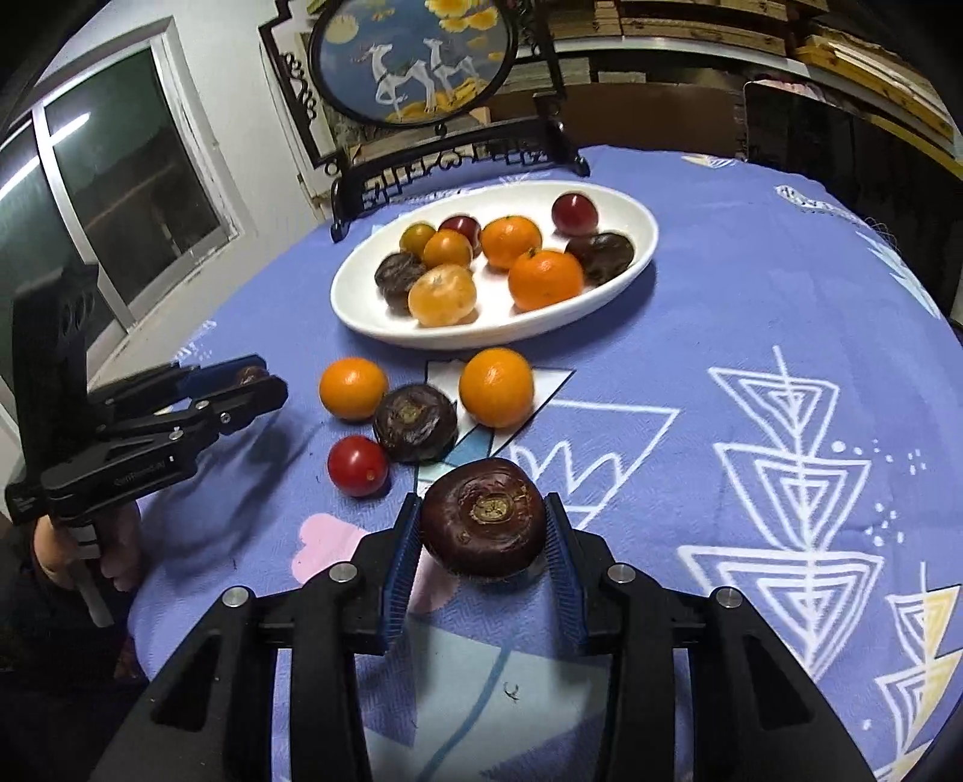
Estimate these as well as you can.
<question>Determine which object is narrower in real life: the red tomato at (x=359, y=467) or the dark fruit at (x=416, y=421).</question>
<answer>the red tomato</answer>
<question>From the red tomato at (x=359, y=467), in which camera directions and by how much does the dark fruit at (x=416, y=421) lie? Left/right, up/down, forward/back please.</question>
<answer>24 mm right; 20 mm up; 14 mm forward</answer>
